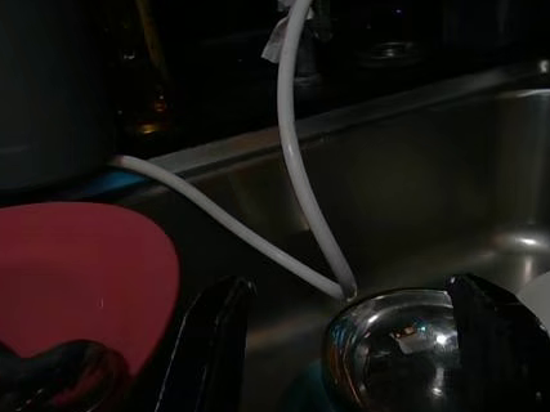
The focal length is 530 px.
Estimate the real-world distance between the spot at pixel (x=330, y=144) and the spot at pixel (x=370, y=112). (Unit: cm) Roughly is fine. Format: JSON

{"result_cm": 5}

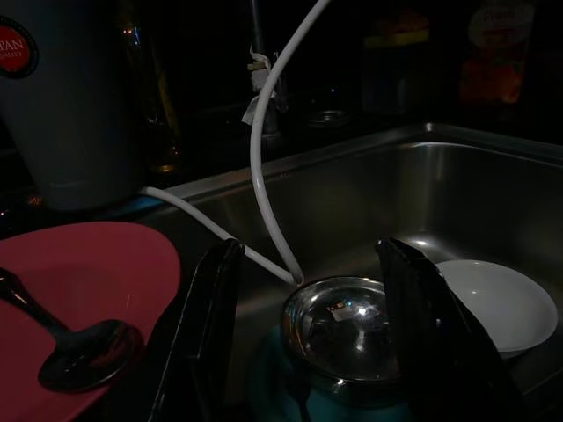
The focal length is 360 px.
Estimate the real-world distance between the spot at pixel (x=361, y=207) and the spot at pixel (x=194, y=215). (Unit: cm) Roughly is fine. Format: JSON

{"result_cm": 24}

